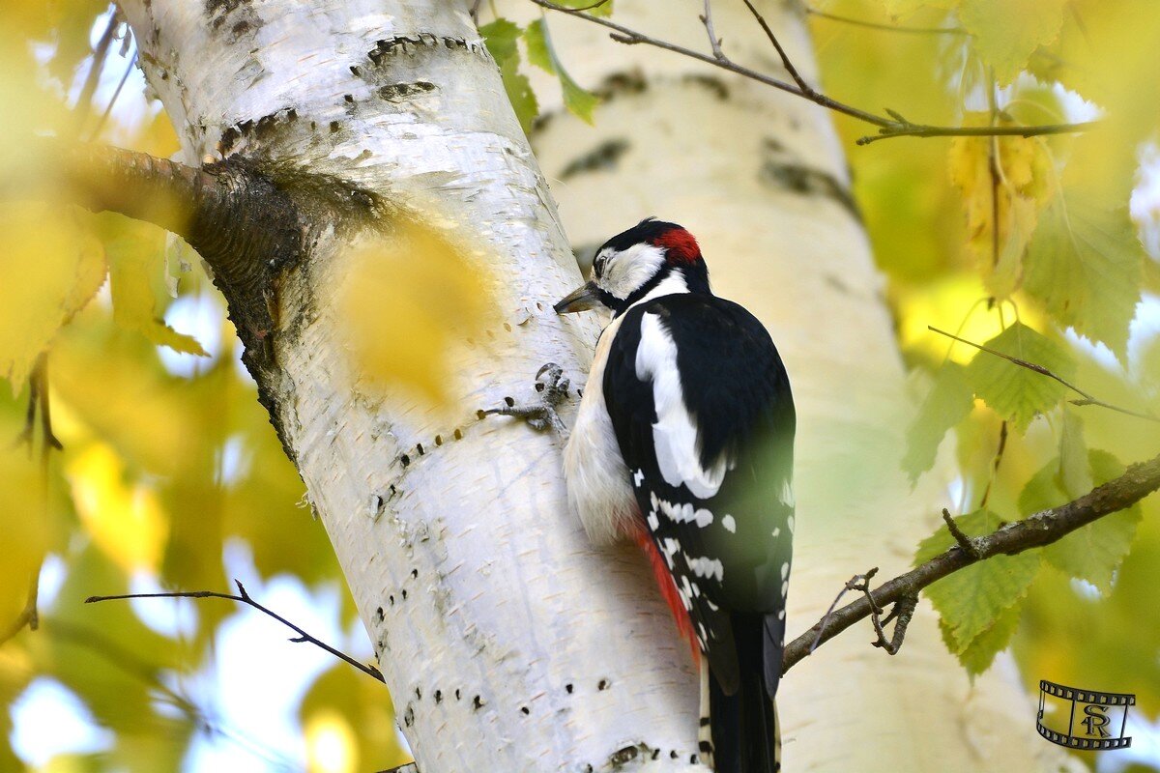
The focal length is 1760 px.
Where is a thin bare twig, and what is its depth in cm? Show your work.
Pixel: (259, 608)
Edge pixels: (89, 596), (382, 674)
Span in pixels = sqrt((382 - 89)^2 + (674 - 596)^2) = 303 px
True span: about 11.0 cm
Depth = focal length * true span / span in pixels = 1760 * 11.0 / 303 = 63.9 cm
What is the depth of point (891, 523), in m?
0.757
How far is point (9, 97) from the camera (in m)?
0.468
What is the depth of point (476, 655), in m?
0.533
